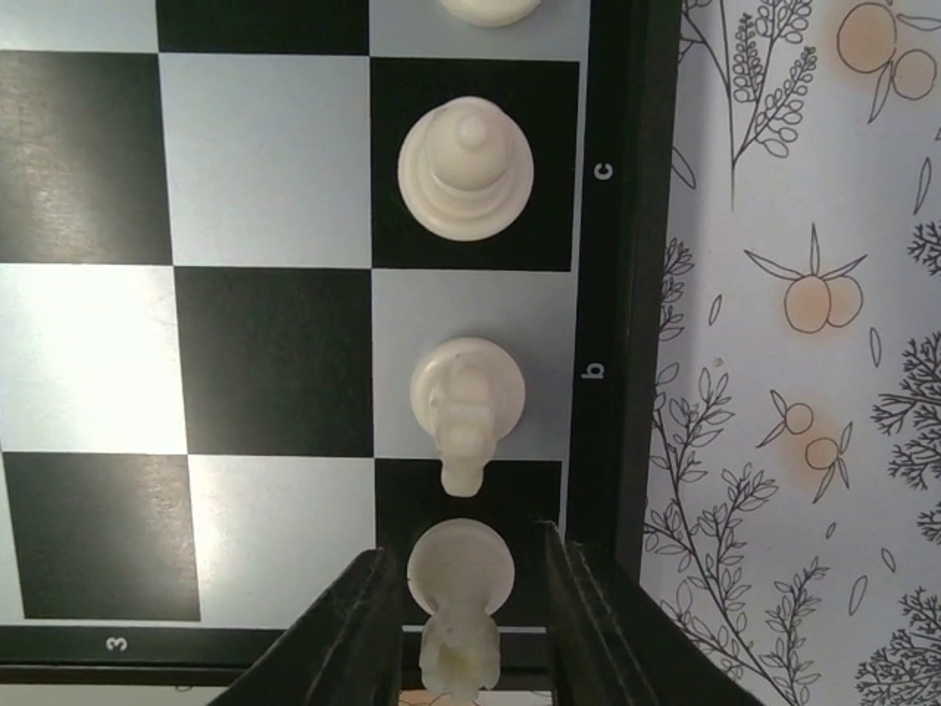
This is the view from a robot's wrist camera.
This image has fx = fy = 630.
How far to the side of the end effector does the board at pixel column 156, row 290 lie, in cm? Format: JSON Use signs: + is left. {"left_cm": 5.3}
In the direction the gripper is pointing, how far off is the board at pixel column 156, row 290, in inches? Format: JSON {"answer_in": 0.9}
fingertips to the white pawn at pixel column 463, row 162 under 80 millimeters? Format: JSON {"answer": true}
